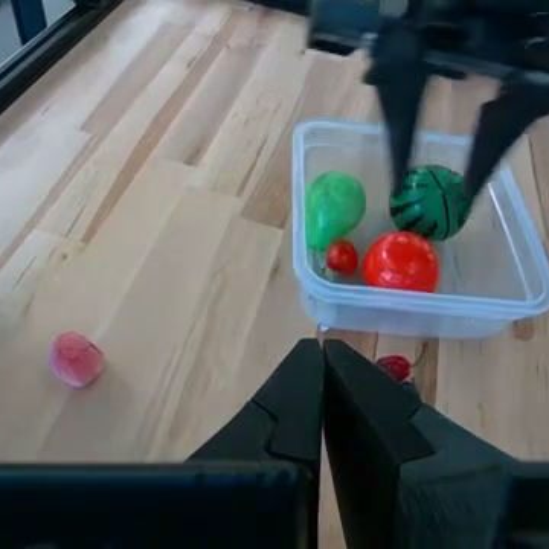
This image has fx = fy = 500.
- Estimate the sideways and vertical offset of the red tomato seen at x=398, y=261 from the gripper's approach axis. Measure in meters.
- 0.067 meters to the right; 0.048 meters down.
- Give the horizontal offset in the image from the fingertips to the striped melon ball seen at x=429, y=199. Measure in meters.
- 0.096 meters to the right.
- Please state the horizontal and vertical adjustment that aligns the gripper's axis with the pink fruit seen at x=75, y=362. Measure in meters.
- 0.133 meters to the left; 0.088 meters down.
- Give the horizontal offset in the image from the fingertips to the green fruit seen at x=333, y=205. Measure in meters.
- 0.025 meters to the right.
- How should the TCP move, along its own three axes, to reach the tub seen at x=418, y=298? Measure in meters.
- 0.072 meters to the right; 0.059 meters down; 0.186 meters forward.
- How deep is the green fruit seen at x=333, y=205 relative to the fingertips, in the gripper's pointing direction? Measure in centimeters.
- Approximately 26.8 centimeters.
